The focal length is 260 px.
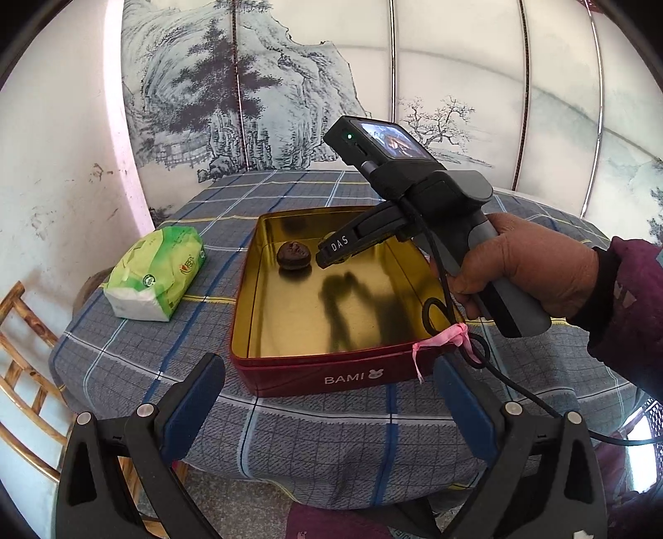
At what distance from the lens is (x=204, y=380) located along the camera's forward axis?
0.086 m

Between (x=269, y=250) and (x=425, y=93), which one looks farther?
(x=425, y=93)

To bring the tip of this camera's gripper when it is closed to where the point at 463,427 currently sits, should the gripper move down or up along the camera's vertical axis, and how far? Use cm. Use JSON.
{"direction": "down", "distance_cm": 1.8}

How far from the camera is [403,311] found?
0.256 metres

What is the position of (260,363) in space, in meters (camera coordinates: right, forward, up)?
(-0.046, 0.158, -0.054)

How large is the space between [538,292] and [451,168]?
802 millimetres

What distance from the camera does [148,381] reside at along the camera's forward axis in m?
0.182

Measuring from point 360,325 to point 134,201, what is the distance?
111.5cm

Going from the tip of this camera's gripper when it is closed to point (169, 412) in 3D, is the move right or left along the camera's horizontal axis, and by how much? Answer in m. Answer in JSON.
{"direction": "left", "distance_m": 0.052}

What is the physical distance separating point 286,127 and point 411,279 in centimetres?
69.5

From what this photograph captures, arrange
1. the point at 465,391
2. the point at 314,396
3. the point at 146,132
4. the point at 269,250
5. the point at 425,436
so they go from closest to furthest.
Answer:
the point at 465,391 < the point at 425,436 < the point at 314,396 < the point at 269,250 < the point at 146,132

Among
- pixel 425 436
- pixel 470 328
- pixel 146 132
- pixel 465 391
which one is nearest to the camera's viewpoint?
pixel 465 391

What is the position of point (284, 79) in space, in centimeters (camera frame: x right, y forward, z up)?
(-14.1, 59.9, 62.4)

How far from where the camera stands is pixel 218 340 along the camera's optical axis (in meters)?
0.225

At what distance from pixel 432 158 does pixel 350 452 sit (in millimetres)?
232

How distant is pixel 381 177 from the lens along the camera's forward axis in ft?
0.497

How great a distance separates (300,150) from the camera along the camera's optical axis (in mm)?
759

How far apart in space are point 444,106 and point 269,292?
0.806 m

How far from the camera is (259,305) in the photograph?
10.47 inches

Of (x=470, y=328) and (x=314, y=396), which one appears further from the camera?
(x=470, y=328)

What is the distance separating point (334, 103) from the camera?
65.9 cm

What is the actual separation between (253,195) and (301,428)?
517 millimetres

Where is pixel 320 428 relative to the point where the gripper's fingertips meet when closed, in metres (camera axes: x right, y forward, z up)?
(-0.007, 0.032, -0.071)

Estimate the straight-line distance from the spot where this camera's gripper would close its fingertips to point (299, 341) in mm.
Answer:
105

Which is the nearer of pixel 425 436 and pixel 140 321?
pixel 425 436

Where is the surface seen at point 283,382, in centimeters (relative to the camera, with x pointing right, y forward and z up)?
(-3.3, 16.9, -7.1)

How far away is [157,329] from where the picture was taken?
0.769 ft
